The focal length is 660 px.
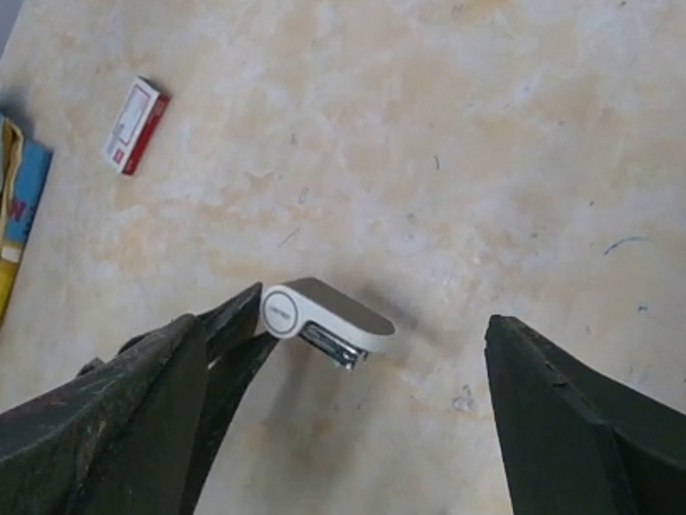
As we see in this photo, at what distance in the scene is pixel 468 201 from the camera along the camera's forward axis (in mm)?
318

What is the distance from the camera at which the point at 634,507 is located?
7.2 cm

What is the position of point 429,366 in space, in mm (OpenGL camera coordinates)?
(42, -52, -317)

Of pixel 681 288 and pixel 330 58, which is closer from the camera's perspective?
pixel 681 288

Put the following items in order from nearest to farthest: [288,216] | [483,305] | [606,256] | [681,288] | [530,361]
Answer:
[530,361] → [681,288] → [606,256] → [483,305] → [288,216]

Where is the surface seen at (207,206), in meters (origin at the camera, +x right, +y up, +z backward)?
(-0.090, 0.035, -0.444)

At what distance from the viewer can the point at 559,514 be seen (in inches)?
3.86

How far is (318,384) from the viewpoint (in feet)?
1.175

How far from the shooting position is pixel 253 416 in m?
0.385

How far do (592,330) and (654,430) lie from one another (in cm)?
19.9

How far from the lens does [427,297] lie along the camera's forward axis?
1.062 ft

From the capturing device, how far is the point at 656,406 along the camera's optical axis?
89mm

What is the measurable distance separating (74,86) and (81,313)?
0.213 meters

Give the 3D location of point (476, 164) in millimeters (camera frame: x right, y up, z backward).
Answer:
(65, 46, -318)

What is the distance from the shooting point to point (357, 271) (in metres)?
0.354

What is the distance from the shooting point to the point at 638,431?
81 millimetres

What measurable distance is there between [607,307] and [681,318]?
29 mm

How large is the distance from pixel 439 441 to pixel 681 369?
0.368 ft

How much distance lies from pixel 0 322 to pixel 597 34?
551 millimetres

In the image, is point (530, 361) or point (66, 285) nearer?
point (530, 361)

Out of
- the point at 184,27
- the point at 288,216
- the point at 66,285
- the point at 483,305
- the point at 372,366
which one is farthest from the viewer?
the point at 66,285

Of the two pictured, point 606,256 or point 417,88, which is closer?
point 606,256

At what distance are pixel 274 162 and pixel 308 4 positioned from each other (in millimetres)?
104
